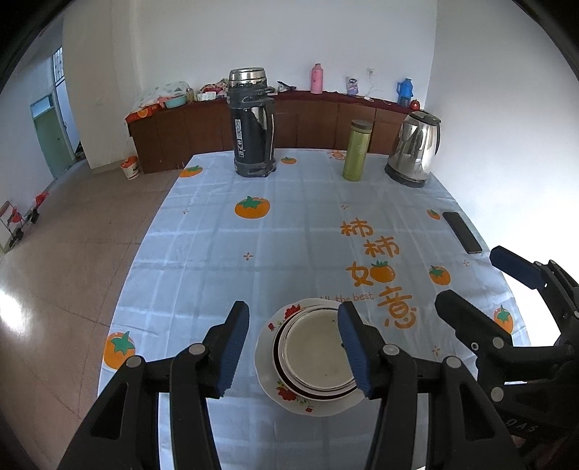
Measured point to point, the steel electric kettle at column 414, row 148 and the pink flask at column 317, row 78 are 1947 mm apart.
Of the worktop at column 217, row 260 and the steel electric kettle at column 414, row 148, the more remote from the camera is the steel electric kettle.
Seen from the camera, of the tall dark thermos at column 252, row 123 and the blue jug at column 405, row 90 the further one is the blue jug.
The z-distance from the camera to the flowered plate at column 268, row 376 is 262 mm.
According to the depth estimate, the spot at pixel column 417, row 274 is 419 mm from the camera.
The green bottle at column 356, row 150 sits 575 mm from the camera.
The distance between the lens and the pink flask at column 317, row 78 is 1840 mm.
